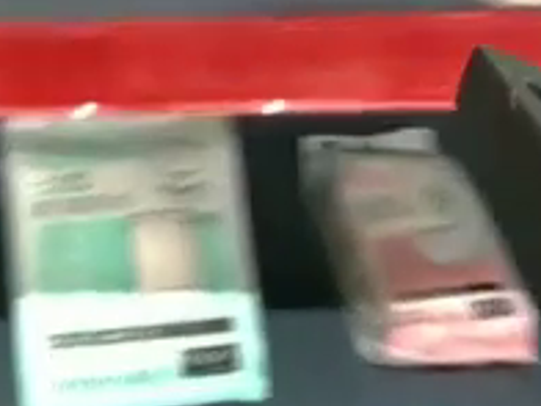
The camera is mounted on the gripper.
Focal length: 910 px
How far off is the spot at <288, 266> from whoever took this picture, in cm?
74.9
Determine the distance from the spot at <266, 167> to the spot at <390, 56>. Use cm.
42.2
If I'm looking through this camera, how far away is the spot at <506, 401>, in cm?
72.0
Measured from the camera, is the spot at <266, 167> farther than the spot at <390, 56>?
Yes
